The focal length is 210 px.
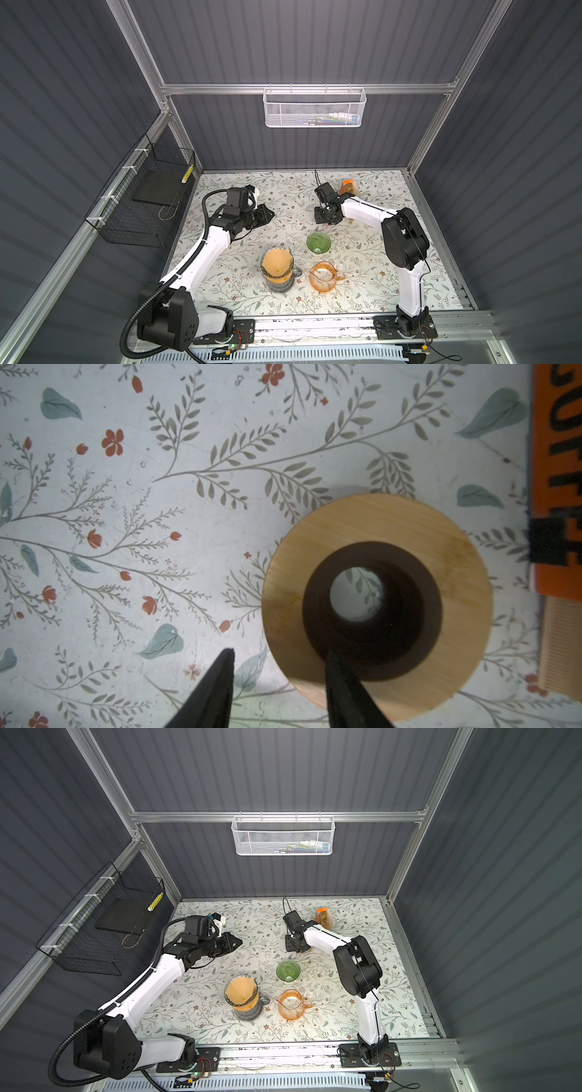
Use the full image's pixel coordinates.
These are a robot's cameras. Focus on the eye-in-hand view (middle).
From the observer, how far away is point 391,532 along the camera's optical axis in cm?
9.2

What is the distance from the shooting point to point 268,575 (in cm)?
9.8

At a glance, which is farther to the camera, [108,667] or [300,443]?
[108,667]

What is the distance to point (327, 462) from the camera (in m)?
0.118

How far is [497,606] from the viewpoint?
11.8 cm

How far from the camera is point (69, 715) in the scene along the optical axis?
145 millimetres

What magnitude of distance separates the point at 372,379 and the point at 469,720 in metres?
0.184

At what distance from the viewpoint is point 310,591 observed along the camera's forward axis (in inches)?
3.89

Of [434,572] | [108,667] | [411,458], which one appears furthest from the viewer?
[108,667]

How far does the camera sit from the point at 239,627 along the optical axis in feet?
0.425

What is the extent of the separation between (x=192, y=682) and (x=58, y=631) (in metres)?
0.103

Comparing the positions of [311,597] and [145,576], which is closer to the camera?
[311,597]

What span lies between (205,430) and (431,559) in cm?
13.5

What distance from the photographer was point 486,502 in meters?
0.114

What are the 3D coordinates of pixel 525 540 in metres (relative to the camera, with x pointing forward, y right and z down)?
(0.114, 0.120, -0.003)

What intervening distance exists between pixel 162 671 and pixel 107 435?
0.148 m

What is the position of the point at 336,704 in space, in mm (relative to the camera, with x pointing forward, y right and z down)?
(88, 18, 61)
